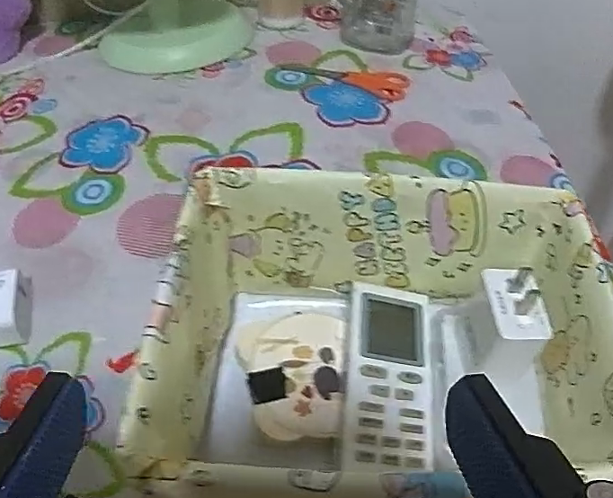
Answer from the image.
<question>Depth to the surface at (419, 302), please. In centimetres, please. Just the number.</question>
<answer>29.6</answer>
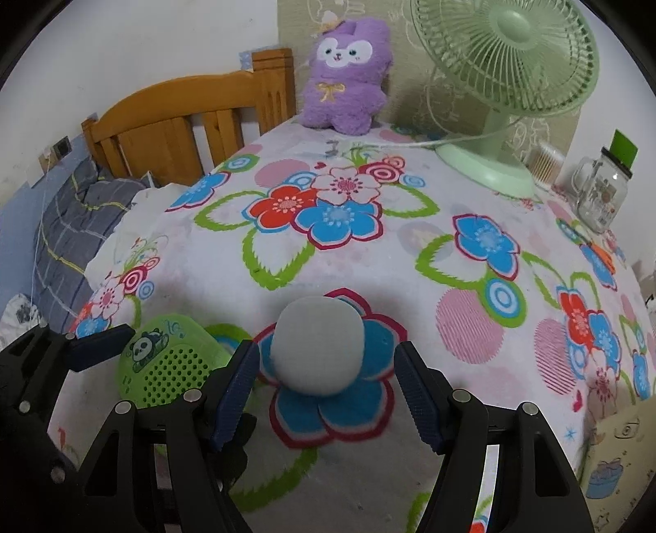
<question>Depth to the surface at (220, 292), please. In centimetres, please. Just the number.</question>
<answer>15.9</answer>
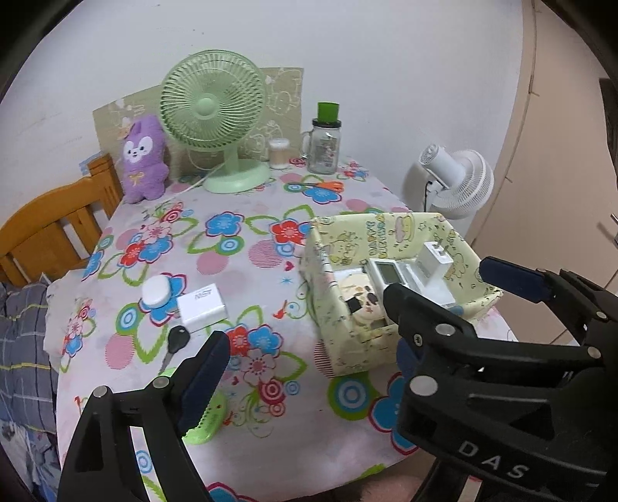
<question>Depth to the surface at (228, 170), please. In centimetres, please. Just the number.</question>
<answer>50.8</answer>
